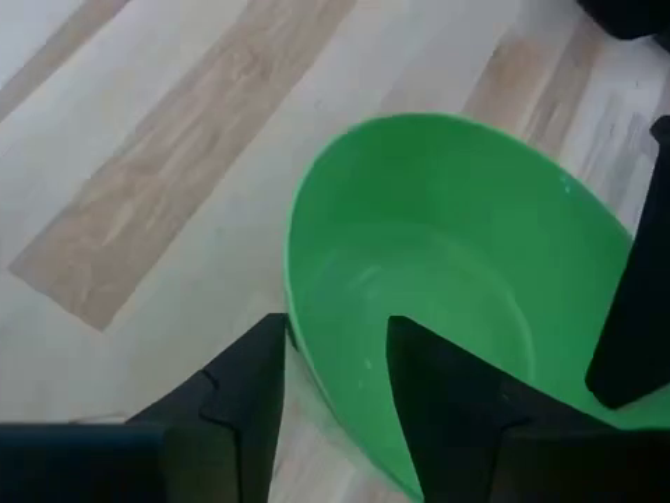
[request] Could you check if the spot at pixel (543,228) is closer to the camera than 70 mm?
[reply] nope
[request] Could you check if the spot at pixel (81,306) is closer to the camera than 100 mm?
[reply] nope
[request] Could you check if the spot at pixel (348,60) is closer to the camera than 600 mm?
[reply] yep
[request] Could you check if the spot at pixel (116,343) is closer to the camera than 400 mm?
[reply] yep
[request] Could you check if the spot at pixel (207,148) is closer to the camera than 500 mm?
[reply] yep
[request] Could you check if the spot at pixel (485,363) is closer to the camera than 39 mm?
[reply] nope
